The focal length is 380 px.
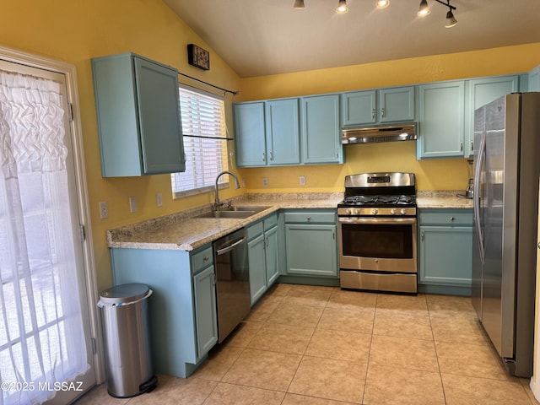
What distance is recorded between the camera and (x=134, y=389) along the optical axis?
2357 millimetres

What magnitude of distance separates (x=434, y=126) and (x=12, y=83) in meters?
3.57

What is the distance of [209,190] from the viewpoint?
399cm

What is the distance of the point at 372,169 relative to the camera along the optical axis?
443cm

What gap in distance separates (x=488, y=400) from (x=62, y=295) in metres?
2.54

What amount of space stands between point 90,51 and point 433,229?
3251 mm

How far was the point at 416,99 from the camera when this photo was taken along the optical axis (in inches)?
154

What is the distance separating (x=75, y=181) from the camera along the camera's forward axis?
2.35m

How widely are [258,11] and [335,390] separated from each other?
122 inches

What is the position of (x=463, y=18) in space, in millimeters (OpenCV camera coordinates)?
(1748, -1656, 3443)

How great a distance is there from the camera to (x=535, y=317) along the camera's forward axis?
2.29 m

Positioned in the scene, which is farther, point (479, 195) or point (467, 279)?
point (467, 279)

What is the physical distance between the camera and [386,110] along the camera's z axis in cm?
399

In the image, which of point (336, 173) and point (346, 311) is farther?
point (336, 173)

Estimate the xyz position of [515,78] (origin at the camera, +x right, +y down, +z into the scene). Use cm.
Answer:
(233, -117, 362)

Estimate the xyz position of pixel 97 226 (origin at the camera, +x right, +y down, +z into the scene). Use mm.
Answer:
(-1139, 159, 2518)

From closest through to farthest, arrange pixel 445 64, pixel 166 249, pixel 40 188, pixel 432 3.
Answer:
pixel 40 188
pixel 166 249
pixel 432 3
pixel 445 64

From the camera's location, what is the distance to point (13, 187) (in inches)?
76.0

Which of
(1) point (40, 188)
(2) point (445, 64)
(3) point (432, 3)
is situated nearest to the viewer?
(1) point (40, 188)

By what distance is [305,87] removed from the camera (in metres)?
4.55

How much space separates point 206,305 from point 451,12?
3.14 meters

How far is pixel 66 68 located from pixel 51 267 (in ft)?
3.86

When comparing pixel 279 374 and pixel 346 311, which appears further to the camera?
pixel 346 311
